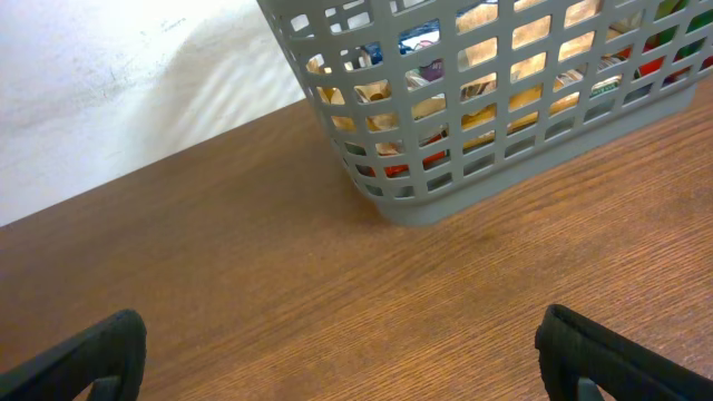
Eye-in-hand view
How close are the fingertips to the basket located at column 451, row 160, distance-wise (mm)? 202 millimetres
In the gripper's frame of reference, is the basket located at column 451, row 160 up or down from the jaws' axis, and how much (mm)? down by 21 millimetres
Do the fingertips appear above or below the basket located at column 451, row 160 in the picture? below
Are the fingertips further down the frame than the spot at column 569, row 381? no
